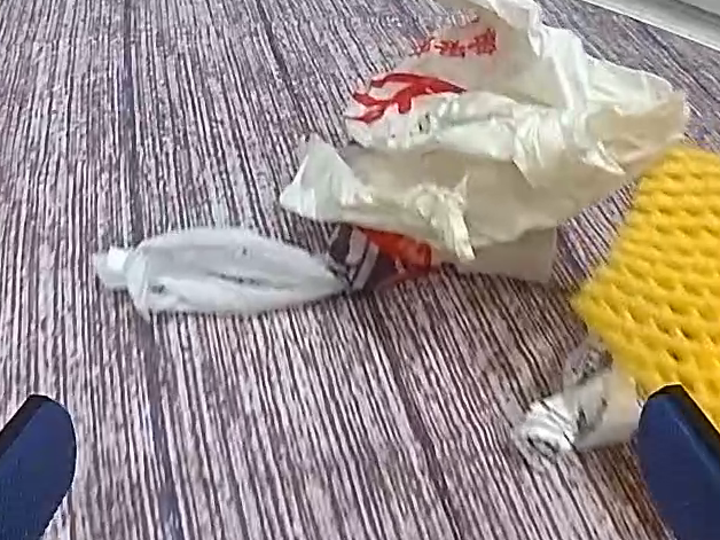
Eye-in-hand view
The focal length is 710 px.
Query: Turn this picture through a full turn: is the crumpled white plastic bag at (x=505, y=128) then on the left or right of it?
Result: Right
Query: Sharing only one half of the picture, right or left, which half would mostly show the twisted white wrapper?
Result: Left
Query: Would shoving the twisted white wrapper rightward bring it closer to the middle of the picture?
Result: Yes
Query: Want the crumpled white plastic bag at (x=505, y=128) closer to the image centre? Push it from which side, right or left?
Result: Right
